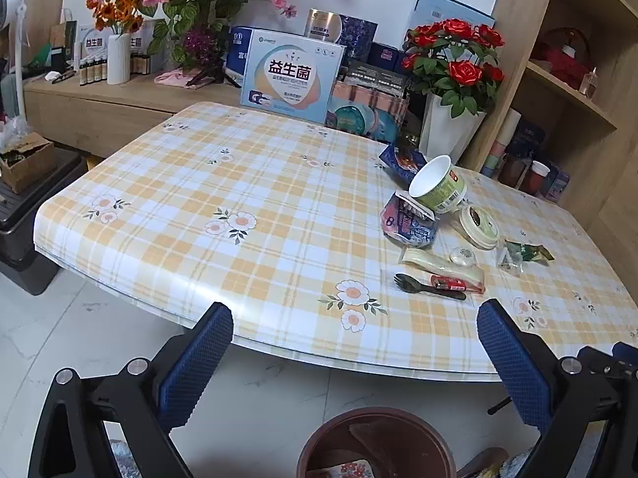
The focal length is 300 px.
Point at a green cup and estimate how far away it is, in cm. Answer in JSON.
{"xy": [438, 187], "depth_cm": 43.1}
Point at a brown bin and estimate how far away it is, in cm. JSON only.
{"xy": [413, 467], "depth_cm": 44.3}
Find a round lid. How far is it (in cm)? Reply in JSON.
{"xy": [479, 224], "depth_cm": 48.7}
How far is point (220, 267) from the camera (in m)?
0.312
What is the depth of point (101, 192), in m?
0.334
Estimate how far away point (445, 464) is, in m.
0.367
